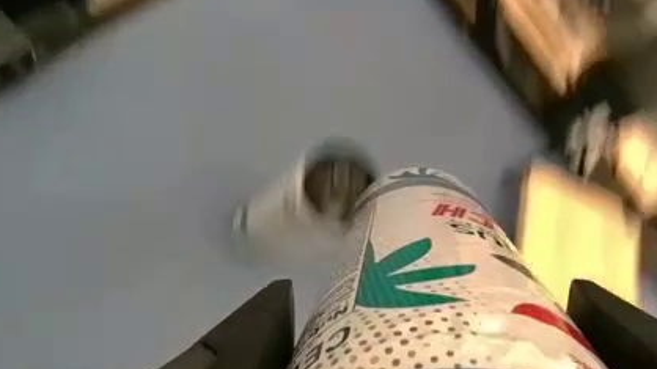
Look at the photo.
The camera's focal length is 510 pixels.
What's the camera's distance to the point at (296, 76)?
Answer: Somewhere near 49.7cm.
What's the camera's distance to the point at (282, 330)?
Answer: Somewhere near 8.9cm.
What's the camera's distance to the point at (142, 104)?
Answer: Somewhere near 42.8cm.
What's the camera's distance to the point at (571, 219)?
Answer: Somewhere near 55.8cm.
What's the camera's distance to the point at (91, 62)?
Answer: Somewhere near 42.1cm.
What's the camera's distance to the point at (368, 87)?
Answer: Somewhere near 53.2cm.
